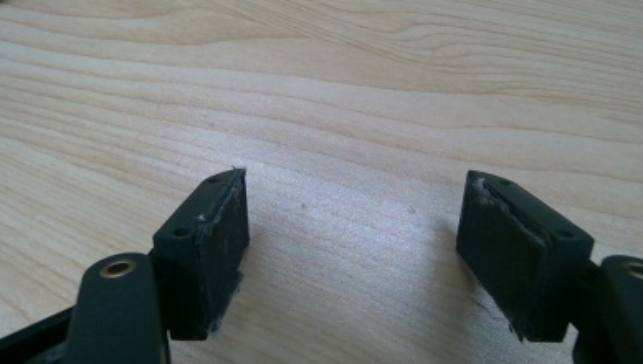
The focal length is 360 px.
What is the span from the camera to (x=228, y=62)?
14.0 centimetres

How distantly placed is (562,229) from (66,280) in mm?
120

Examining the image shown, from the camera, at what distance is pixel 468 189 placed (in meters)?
0.084

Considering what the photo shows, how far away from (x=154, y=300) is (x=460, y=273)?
0.078 meters

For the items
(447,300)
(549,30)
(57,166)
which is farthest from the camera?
(549,30)

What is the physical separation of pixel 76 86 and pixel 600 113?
0.629 feet

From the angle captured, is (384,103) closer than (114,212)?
No

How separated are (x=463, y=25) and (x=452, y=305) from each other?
4.54 inches

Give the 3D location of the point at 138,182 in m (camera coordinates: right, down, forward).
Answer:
(-0.058, 0.000, 0.114)

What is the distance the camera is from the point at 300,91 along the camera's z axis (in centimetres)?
13.2

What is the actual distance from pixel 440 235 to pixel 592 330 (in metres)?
0.051

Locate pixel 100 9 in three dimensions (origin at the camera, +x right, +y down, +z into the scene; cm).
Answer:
(-9.6, -7.5, 15.5)

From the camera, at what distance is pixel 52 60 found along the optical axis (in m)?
0.141

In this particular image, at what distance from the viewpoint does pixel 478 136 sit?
0.122 meters

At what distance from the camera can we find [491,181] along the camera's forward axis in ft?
0.259

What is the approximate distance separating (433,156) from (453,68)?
1.68 inches

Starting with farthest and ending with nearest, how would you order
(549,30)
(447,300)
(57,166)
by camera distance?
(549,30) → (57,166) → (447,300)

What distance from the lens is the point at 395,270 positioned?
0.328 feet

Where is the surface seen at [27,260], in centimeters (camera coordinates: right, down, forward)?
(-8.3, 2.2, 10.2)

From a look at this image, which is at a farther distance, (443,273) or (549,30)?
(549,30)

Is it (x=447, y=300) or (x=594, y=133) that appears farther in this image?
(x=594, y=133)

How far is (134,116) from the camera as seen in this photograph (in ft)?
0.416

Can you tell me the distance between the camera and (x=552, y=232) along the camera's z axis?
6.0cm
